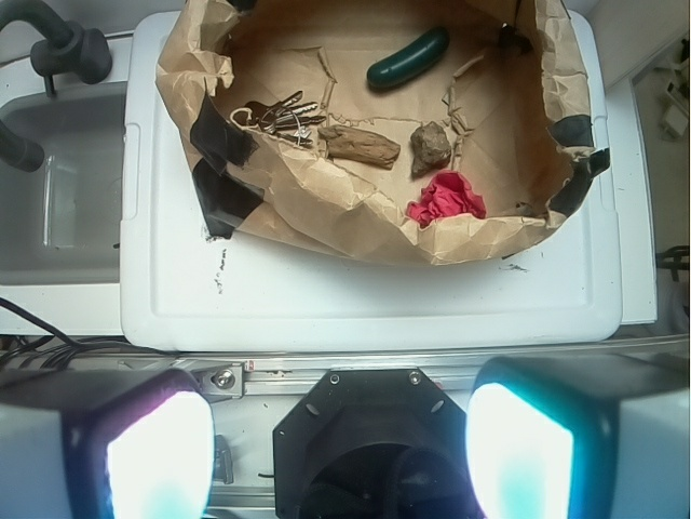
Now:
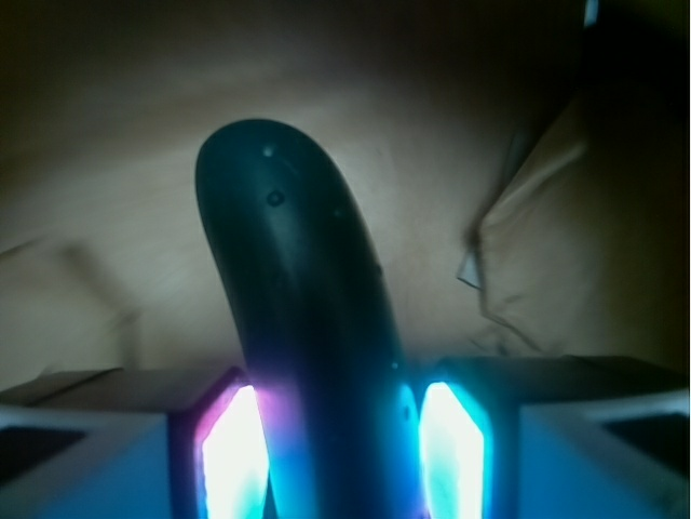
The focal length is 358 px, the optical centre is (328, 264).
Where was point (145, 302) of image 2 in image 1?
[336, 78]
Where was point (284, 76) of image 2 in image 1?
[399, 21]
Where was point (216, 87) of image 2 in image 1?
[377, 19]
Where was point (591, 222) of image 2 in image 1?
[495, 92]
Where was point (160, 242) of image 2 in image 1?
[346, 61]
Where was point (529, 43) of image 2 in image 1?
[483, 27]
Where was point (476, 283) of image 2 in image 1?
[447, 102]
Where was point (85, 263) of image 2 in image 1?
[321, 61]
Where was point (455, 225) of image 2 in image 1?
[444, 81]
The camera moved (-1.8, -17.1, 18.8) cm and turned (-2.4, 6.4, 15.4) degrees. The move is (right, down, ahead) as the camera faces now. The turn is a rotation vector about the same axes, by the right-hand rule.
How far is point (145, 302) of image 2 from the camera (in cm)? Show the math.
In image 1: (336, 78)
Lens distortion: small
Corrected for the turn = (336, 78) rotated by (2.4, -6.4, -15.4) degrees = (243, 67)
Disparity in y = 67 − 302 = -235 px
Pixels from centre = 67 − 264 = -197 px
Depth = (focal length × move down − pixels from centre × move ahead) ÷ disparity = (358 × (-17.1) − (-197) × 18.8) ÷ (-235) = (-6121.8 − (-3703.6)) ÷ (-235) = -2418.2 ÷ (-235) = 10.3 cm
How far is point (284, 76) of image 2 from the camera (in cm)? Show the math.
In image 1: (399, 21)
Lens distortion: too large to triangulate
Depth by eye ≈ 9.5 cm
